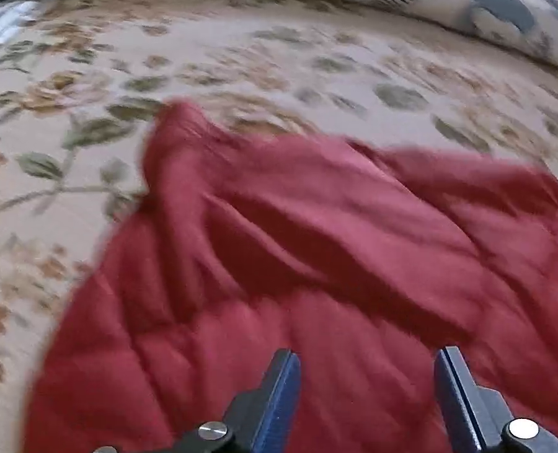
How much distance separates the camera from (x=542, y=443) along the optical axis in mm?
54

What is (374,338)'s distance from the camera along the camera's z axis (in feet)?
0.545

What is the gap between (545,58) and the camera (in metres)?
0.824

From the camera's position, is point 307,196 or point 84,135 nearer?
point 307,196

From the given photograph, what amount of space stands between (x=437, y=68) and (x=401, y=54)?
73 millimetres

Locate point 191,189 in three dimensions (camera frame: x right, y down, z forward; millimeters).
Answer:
(-48, -20, 208)

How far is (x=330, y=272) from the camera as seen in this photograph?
185 millimetres

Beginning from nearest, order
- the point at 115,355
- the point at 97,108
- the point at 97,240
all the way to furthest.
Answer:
the point at 115,355 < the point at 97,240 < the point at 97,108

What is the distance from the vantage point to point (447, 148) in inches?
18.57

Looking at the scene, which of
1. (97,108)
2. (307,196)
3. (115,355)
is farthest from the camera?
(97,108)

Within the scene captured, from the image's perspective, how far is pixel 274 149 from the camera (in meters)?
0.239

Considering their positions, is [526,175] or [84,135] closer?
[526,175]

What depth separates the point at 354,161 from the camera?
0.242 meters

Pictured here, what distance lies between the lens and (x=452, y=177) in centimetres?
24.5

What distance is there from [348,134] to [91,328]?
378mm

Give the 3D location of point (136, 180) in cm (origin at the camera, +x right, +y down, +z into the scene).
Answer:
(-14.7, -4.7, 37.5)

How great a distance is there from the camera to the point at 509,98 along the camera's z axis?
2.028 ft

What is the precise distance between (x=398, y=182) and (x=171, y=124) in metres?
0.150

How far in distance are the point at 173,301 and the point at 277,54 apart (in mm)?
518

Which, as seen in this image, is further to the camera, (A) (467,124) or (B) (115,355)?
(A) (467,124)

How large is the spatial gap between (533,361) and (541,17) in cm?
104.8

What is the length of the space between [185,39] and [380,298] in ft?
1.949

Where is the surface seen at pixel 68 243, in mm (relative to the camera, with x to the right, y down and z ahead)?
(-195, 12, 318)
